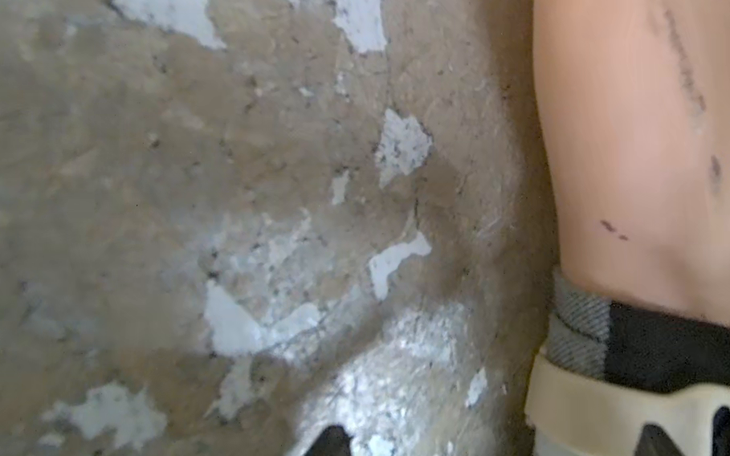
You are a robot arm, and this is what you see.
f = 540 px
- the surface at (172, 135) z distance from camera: 9.7 centimeters
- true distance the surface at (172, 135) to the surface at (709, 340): 11.2 centimeters
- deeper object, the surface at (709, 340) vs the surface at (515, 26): the surface at (515, 26)
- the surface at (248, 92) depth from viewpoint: 10.1 centimeters
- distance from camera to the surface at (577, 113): 10.8 centimeters
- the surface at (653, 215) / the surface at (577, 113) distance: 2.8 centimeters
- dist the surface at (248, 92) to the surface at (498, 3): 6.4 centimeters
